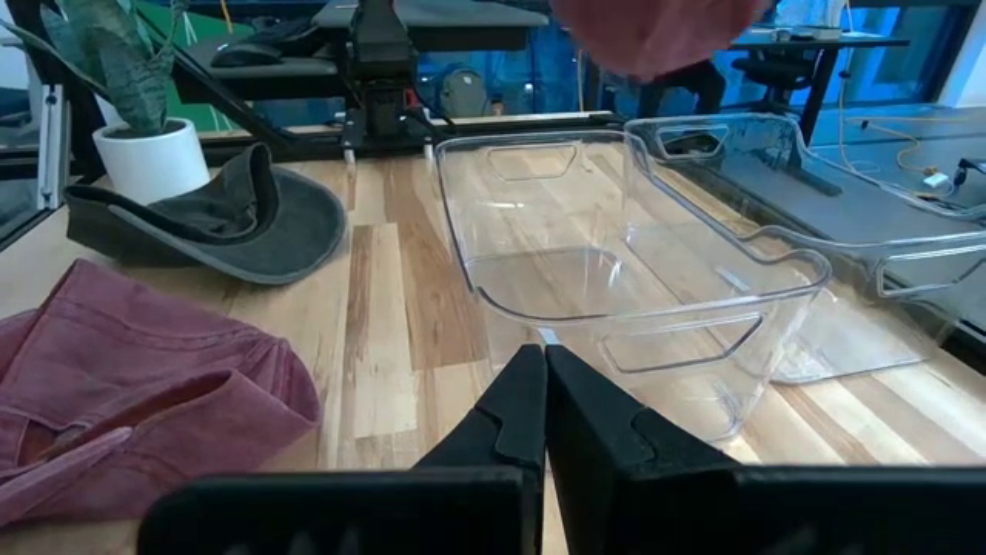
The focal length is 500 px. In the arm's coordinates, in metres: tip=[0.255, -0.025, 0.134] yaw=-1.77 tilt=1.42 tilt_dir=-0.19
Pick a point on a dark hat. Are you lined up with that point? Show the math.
Dark hat: pixel (254, 225)
Going straight down, the gripper lands: below the picture
Error right in the picture ≈ -0.246 m
Error up in the picture ≈ 0.344 m
Picture right, in the arm's axes = (cos(yaw), sin(yaw)) = (cos(-1.77), sin(-1.77)) = (-0.198, -0.980)
Picture up, in the arm's axes = (-sin(yaw), cos(yaw)) = (0.980, -0.198)
Move = error right × picture right + error up × picture up = -0.246 × (-0.198, -0.980) + 0.344 × (0.980, -0.198) = (0.386, 0.173) m
Goal = tip + move = (0.255, -0.025) + (0.386, 0.173) = (0.641, 0.148) m
Distance to move = √(0.386² + 0.173²) = 0.423 m
Lined up (within 0.02 m)? 0.423 ≥ 0.02, so no
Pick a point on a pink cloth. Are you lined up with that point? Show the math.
Pink cloth: pixel (156, 395)
Going straight down, the gripper lands: below the picture
Error right in the picture ≈ -0.176 m
Error up in the picture ≈ 0.090 m
Picture right, in the arm's axes = (cos(yaw), sin(yaw)) = (cos(-1.77), sin(-1.77)) = (-0.198, -0.980)
Picture up, in the arm's axes = (-sin(yaw), cos(yaw)) = (0.980, -0.198)
Move = error right × picture right + error up × picture up = -0.176 × (-0.198, -0.980) + 0.090 × (0.980, -0.198) = (0.123, 0.155) m
Goal = tip + move = (0.255, -0.025) + (0.123, 0.155) = (0.378, 0.130) m
Distance to move = √(0.123² + 0.155²) = 0.198 m
Lined up (within 0.02 m)? 0.198 ≥ 0.02, so no
